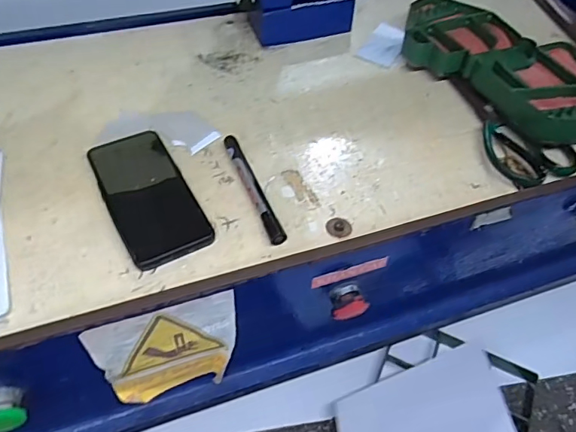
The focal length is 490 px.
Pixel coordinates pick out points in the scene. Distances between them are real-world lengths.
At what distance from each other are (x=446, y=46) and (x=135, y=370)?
0.517 m

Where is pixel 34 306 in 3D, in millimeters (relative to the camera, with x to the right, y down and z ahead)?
(-210, 75, 406)

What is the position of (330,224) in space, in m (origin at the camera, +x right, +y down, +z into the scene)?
(0.041, 0.008, 0.465)

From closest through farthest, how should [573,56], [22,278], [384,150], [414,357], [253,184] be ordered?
[22,278], [253,184], [384,150], [573,56], [414,357]

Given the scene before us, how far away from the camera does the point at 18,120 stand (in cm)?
54.4

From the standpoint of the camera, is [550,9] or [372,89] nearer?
[372,89]

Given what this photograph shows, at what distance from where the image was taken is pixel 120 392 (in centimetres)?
49.4

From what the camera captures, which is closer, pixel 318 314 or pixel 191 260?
pixel 191 260

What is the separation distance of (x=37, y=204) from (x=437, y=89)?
46.9 cm

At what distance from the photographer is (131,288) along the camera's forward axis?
0.421m

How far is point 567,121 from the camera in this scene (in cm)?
51.8

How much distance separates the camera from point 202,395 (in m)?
0.550

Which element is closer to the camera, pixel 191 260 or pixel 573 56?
pixel 191 260

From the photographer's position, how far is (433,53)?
59.1 cm

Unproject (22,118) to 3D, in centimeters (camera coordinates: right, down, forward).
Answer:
(-29.5, -10.8, 54.7)

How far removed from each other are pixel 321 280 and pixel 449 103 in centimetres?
28.3

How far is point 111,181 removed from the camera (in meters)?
0.479

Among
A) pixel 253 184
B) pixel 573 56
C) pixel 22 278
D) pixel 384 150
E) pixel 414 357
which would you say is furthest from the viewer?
pixel 414 357

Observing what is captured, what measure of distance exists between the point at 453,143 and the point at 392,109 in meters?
0.085

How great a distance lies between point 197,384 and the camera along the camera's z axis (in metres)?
0.548

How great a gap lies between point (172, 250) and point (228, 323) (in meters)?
0.090

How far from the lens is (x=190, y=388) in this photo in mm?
546

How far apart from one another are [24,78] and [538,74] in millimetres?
627
